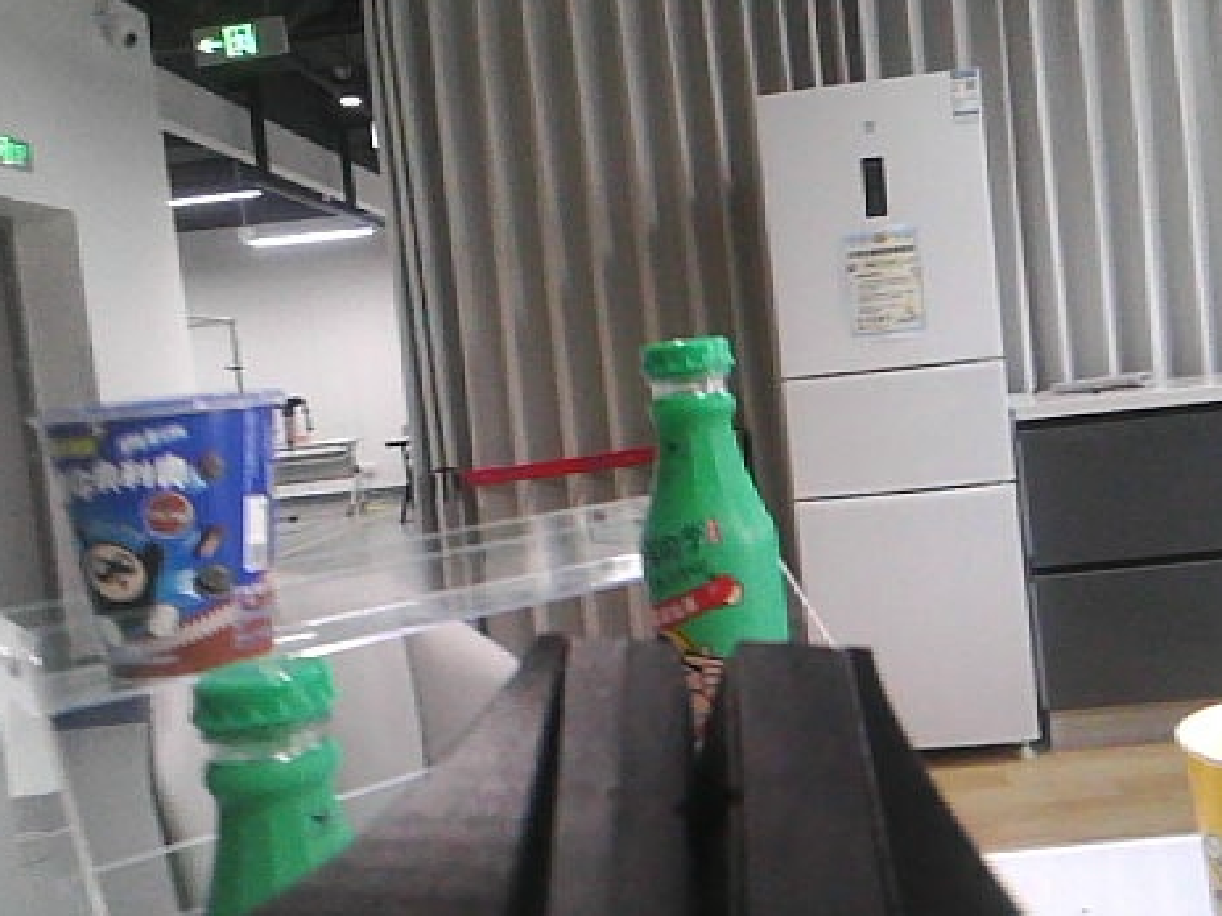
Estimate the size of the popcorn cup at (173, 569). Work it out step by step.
Actual size ≈ 10.9 cm
Edges: (159, 399), (183, 673)
Size in the image = √((183 - 159)² + (673 - 399)²) = 275 px
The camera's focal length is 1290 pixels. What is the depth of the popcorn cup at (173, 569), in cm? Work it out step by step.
Depth = focal length × actual size / size in the image = 1290 × 10.9 / 275 = 51.1 cm
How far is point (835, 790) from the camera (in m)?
0.091
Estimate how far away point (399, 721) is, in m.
1.585
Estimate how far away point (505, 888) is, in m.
0.077
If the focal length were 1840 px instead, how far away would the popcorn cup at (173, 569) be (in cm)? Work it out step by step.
Depth = focal length × actual size / size in the image = 1840 × 10.9 / 275 = 72.9 cm
